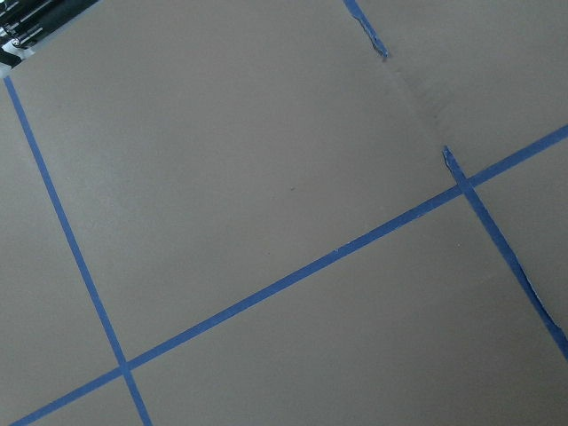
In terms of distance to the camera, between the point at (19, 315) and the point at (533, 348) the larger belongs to the point at (19, 315).
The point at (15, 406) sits 48.9 cm from the camera.
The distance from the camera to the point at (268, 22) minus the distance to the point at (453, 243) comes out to 6.1 cm.
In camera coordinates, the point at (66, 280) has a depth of 48.2 cm.
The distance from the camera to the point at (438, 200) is 38.7 cm.
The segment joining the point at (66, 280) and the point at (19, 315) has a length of 7.9 cm.
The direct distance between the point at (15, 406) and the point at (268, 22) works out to 53.2 cm.
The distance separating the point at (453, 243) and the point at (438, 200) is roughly 4.2 cm.
